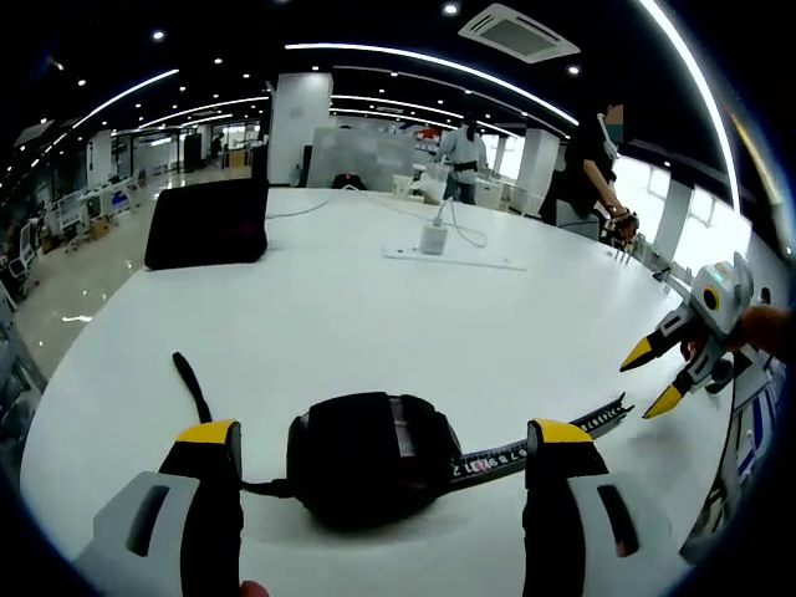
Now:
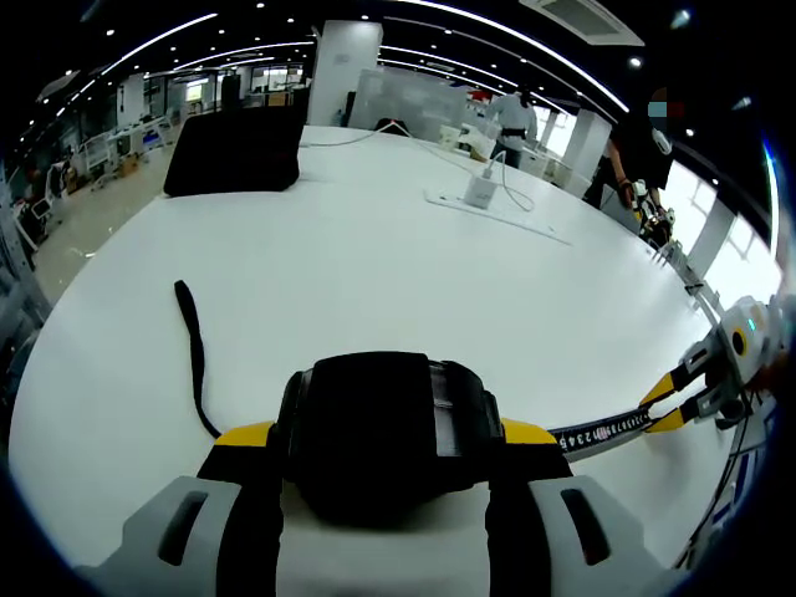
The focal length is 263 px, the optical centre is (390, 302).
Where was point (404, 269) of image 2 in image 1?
[371, 324]
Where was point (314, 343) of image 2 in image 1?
[302, 397]
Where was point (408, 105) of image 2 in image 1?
[362, 154]
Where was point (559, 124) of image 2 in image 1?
[508, 148]
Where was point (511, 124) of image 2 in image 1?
[462, 159]
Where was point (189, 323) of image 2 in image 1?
[192, 389]
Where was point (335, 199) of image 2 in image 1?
[303, 266]
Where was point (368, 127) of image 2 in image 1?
[326, 183]
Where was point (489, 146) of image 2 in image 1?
[440, 188]
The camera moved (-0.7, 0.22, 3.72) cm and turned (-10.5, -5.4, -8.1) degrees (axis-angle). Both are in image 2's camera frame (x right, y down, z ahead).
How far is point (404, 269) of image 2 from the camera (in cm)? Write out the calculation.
Match in image 1: (371, 324)
Lens distortion: small
Corrected for the turn = (371, 324) rotated by (10.5, 5.4, 8.1) degrees = (396, 275)
Parallax in x = 396 - 404 = -8 px, too small to triangulate
Estimated depth ~ 25.6 cm
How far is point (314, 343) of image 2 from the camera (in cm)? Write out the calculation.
Match in image 1: (302, 397)
Lens distortion: too large to triangulate
Estimated depth ~ 17.8 cm
